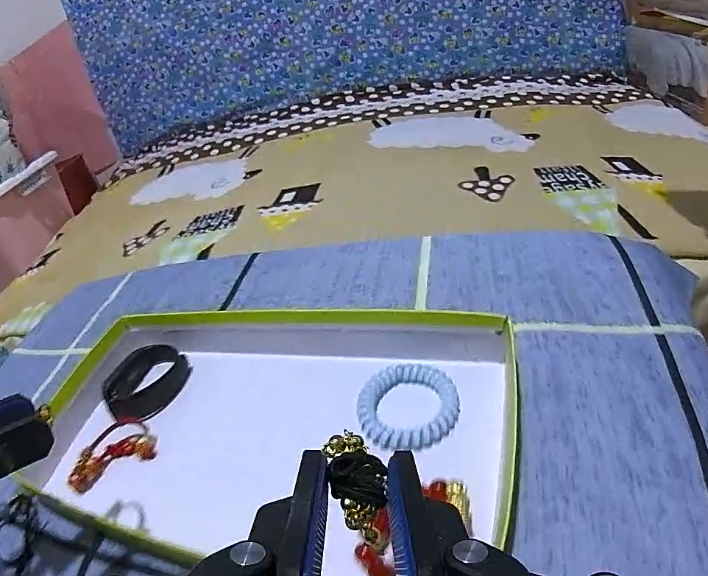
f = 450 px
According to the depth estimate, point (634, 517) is 15 cm from the camera.
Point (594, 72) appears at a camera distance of 114 cm.
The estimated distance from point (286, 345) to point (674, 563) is 25 cm.
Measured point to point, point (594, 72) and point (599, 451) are 136 cm apart.
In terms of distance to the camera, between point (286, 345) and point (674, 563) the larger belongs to point (286, 345).
